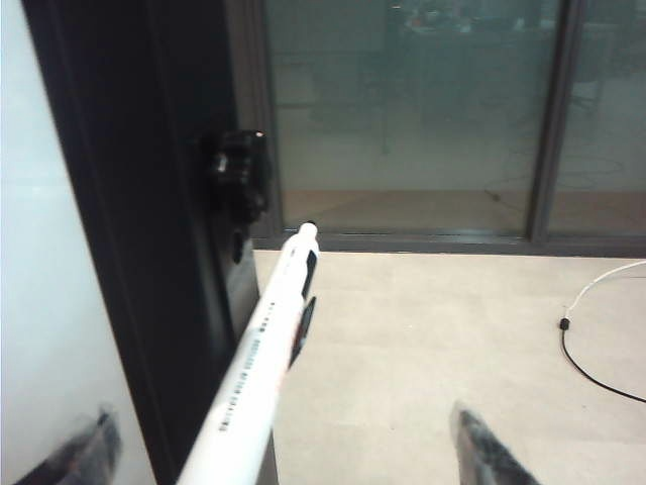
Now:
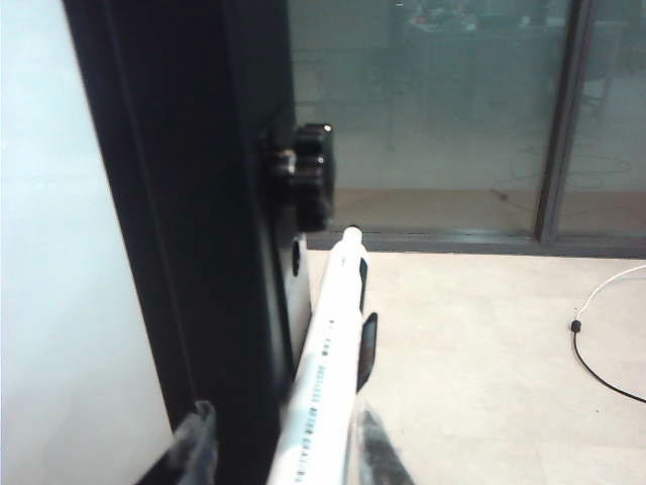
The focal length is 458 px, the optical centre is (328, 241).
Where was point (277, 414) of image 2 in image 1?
[218, 382]
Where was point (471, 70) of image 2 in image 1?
[463, 71]
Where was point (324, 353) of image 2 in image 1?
[261, 329]
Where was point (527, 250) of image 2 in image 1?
[518, 249]
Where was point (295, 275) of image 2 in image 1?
[236, 263]
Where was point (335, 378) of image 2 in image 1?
[268, 350]
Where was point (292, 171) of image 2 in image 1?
[222, 171]
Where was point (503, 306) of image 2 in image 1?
[493, 305]
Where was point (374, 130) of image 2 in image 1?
[368, 131]
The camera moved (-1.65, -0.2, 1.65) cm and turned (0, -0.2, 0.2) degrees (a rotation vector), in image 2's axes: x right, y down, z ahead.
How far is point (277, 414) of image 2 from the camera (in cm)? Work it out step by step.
Same point in image 1: (218, 382)
Lens distortion: small
Without the rotation = (218, 382) rotated by (0, 0.2, -0.2) degrees = (220, 382)
Parallax in x = 220 − 277 = -57 px
Pixels from centre = 220 − 328 = -108 px
Depth = (focal length × move right − pixels from centre × move ahead) ÷ parallax = (458 × (-1.65) − (-108) × 1.65) ÷ (-57) = (-755.7 − (-178.2)) ÷ (-57) = -577.5 ÷ (-57) = 10.1 cm
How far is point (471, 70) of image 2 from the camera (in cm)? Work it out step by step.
Same point in image 1: (463, 71)
Lens distortion: small
Without the rotation = (463, 71) rotated by (0, 0.2, -0.2) degrees = (464, 70)
Parallax in x = 464 − 471 = -7 px, too small to triangulate
Estimated depth ≈ 149.6 cm
